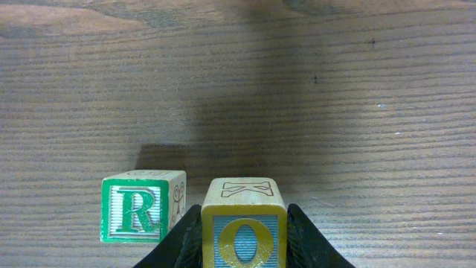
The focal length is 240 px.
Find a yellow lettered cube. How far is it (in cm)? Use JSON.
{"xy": [243, 208], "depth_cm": 8.0}
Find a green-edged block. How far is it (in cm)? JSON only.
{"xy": [143, 200], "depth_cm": 10.4}
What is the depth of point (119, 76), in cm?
13.6
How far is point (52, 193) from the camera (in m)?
0.135
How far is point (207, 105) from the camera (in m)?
0.134
